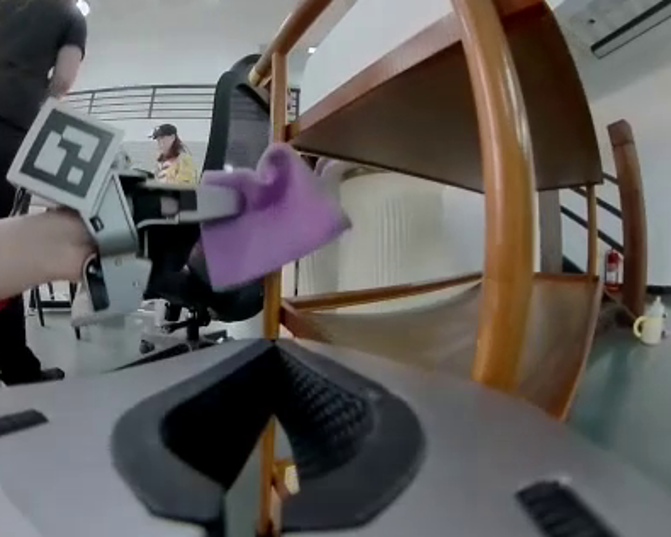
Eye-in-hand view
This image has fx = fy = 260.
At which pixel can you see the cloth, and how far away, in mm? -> (276, 214), 249 millimeters
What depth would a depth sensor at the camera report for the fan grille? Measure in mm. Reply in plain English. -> This photo doesn't show any fan grille.
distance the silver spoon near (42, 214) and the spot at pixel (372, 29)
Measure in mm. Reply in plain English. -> This photo doesn't show any silver spoon.
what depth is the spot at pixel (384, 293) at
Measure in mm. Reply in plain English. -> Maybe 420 millimeters.
